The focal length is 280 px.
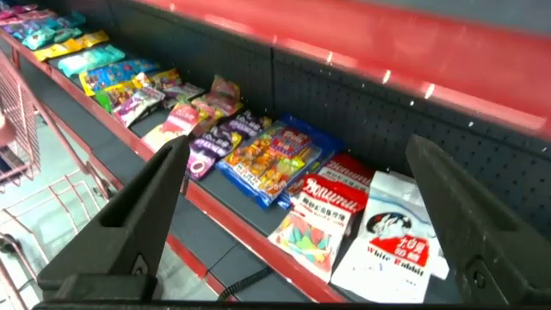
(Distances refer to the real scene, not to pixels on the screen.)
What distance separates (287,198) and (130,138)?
0.471 m

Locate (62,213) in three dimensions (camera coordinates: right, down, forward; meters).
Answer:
(-0.880, 0.235, 1.163)

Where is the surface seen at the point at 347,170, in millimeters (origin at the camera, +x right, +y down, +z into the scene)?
(155, 31, 622)

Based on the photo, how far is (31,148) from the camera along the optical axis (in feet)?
1.706

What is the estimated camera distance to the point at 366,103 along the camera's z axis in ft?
1.901

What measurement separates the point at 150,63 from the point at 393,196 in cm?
94.0

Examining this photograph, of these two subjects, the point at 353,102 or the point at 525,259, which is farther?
the point at 353,102

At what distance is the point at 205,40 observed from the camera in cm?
80.9

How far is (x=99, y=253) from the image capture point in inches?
2.78

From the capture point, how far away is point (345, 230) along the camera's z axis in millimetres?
492

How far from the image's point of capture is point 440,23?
15.5 centimetres

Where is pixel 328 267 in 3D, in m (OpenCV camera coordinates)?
(0.086, 0.184, 0.473)

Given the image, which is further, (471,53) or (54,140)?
(54,140)

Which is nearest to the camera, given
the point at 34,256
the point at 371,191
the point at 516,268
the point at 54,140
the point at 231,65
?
the point at 516,268

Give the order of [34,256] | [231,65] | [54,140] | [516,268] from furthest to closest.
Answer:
[54,140]
[34,256]
[231,65]
[516,268]

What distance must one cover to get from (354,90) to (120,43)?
107.8 cm

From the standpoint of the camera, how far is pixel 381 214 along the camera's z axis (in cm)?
49.7

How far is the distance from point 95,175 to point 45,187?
0.500 m

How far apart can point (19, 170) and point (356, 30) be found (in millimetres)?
578

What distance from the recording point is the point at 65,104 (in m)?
1.528

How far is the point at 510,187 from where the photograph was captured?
489 millimetres

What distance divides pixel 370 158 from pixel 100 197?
111.8 cm

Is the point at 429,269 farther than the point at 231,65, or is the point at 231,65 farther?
the point at 231,65
